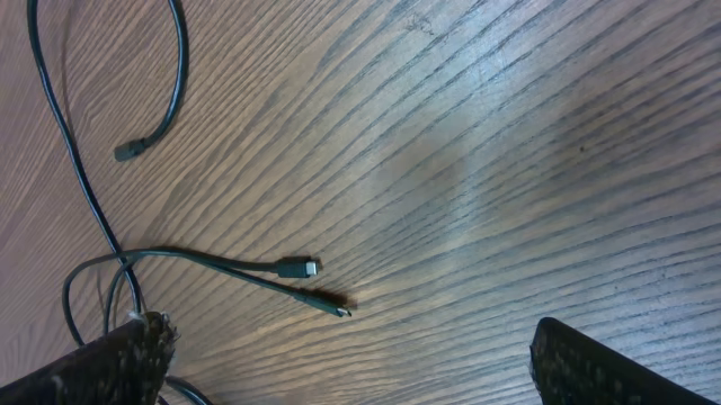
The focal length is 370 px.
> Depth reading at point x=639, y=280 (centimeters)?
About 16.0 cm
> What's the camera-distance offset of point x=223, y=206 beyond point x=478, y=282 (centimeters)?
About 5.9 cm
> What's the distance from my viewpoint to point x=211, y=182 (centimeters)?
About 24.8 cm
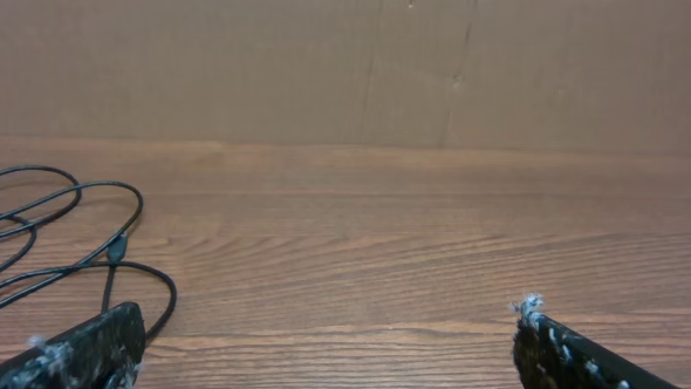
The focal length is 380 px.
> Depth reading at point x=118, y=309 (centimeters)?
About 8.5 cm
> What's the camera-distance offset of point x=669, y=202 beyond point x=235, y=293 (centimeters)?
About 24.7 cm
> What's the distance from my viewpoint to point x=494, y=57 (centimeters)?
About 60.7 cm
